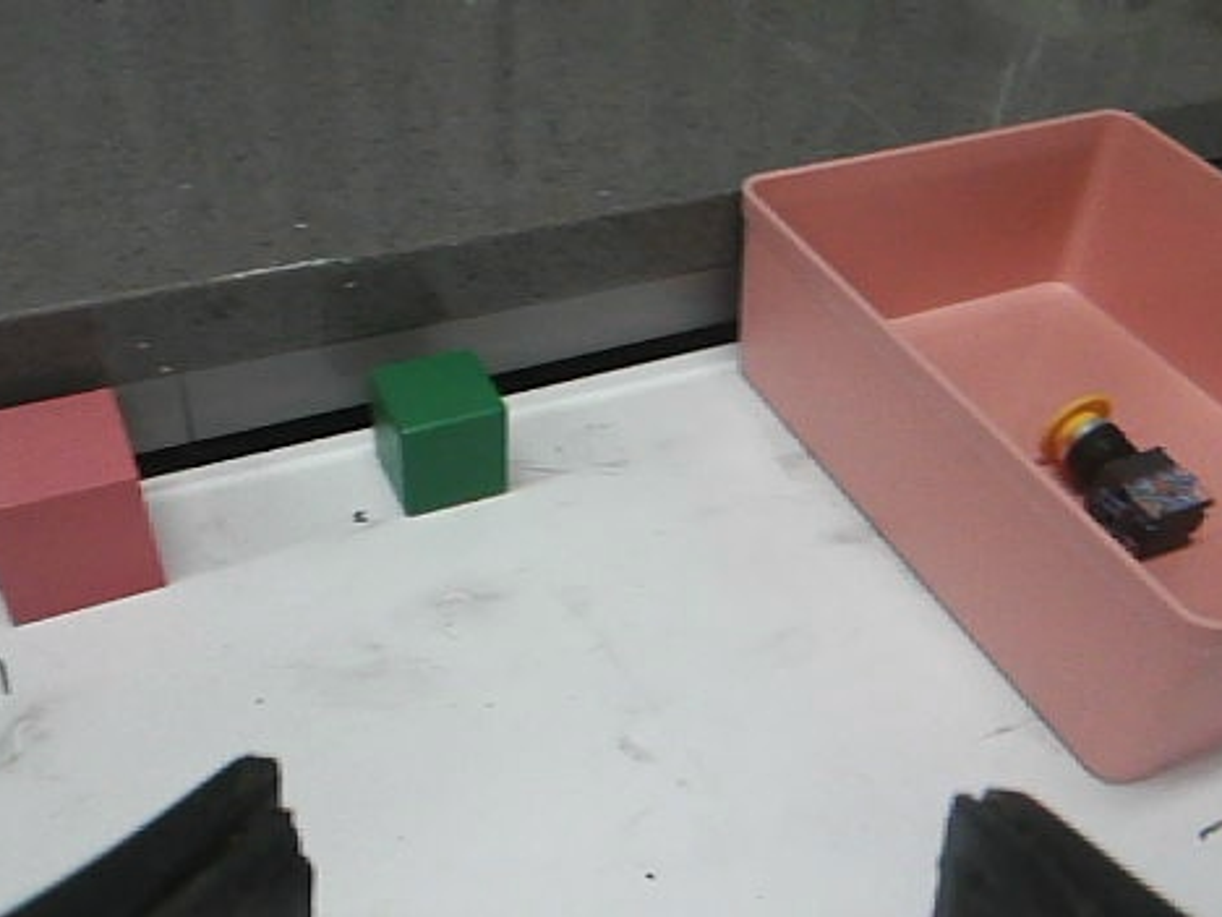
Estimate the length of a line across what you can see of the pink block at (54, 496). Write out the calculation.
Actual size: about 8.2 cm
Opposite edges: (30, 405), (84, 607)
Size in the image = sqrt((84 - 30)^2 + (607 - 405)^2) = 209 px
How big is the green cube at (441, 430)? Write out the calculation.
Actual size: about 6.4 cm
Opposite edges: (426, 359), (456, 502)
Size in the image = sqrt((456 - 426)^2 + (502 - 359)^2) = 146 px
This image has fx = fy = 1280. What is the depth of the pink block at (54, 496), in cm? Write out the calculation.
Distance = focal length * actual size / size in the image = 1280 * 8.2 / 209 = 50.2 cm
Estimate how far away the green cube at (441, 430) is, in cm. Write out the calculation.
Distance = focal length * actual size / size in the image = 1280 * 6.4 / 146 = 56.1 cm
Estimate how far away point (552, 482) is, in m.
0.593
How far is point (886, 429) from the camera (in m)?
0.545
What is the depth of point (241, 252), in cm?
54.2
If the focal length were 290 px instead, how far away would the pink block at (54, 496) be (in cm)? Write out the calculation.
Distance = focal length * actual size / size in the image = 290 * 8.2 / 209 = 11.4 cm
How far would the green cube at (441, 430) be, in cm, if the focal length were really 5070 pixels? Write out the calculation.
Distance = focal length * actual size / size in the image = 5070 * 6.4 / 146 = 222.2 cm
